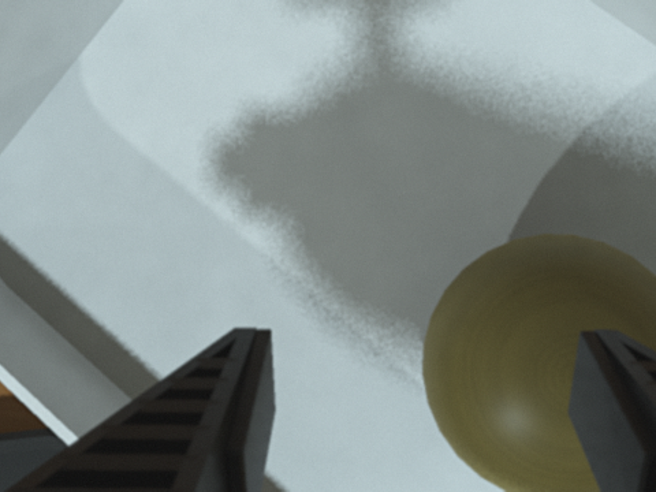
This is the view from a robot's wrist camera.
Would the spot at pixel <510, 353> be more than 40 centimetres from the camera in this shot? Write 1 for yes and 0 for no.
0
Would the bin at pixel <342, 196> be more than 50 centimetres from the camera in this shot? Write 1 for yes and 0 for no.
0
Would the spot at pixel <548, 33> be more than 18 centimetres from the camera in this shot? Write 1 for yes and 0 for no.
1
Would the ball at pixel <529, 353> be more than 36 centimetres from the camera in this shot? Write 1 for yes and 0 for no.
0
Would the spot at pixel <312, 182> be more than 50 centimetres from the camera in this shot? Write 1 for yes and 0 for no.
0
